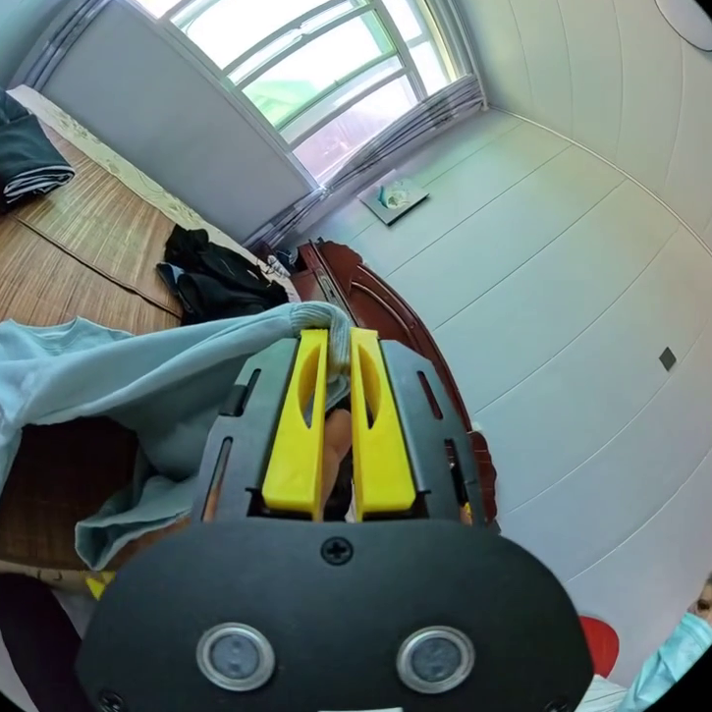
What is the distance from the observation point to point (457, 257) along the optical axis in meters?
1.627

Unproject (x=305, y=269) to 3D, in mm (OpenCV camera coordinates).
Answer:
(-376, -652, 1993)

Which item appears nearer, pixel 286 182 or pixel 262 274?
pixel 262 274

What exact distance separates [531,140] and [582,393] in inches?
78.54

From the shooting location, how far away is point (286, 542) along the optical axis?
0.049 meters

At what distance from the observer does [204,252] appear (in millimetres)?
950

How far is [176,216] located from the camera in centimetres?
102.5

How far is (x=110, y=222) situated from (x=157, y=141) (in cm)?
132.7

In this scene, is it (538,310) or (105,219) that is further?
(538,310)

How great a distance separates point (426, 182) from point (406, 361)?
233.5 cm

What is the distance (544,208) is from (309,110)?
6.217 ft

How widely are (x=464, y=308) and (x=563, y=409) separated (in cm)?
77.7

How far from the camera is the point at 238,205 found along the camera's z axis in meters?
1.897

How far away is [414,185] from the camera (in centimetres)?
192.3

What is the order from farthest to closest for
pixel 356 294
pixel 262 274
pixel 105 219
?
pixel 356 294 → pixel 262 274 → pixel 105 219

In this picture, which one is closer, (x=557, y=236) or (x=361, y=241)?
(x=557, y=236)

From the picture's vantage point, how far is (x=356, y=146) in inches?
78.35

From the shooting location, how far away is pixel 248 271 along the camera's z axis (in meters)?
1.174

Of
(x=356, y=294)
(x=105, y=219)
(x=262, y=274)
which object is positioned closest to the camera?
(x=105, y=219)

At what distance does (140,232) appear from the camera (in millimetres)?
745

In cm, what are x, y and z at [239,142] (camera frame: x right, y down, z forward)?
(-84.8, -156.3, 152.9)

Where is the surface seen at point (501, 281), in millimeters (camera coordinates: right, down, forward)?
(858, -423, 1455)

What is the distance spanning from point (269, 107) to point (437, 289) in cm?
185.4
